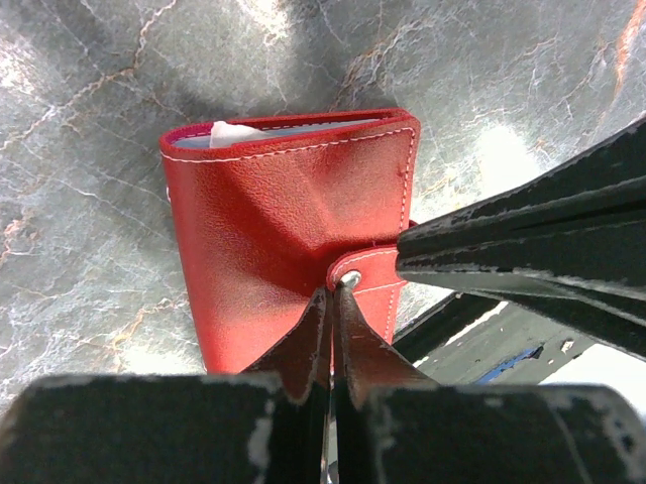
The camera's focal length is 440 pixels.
[request] Any idea how far the grey marbled tabletop @ (510, 151) is from the red leather-like card holder @ (288, 223)? Reply in plain English.
[reply] Measured in 3D, the distance from the grey marbled tabletop @ (510, 151) to the red leather-like card holder @ (288, 223) is 3.9 inches.
[request] Tell me which of the red leather-like card holder @ (288, 223) and the grey marbled tabletop @ (510, 151) is more distant from the lens. Reply in plain English.
[reply] Between the red leather-like card holder @ (288, 223) and the grey marbled tabletop @ (510, 151), the more distant from the lens is the grey marbled tabletop.
[request] In terms of depth, which comes first from the camera: the spot at (315, 307) or the spot at (167, 370)? Reply in plain English.
[reply] In the depth comparison of the spot at (315, 307) and the spot at (167, 370), the closer one is the spot at (315, 307).
[request] Please tell me the depth of the spot at (567, 290) as seen from the camera. Reply in plain English.
[reply] In camera coordinates, the spot at (567, 290) has a depth of 3.6 inches.
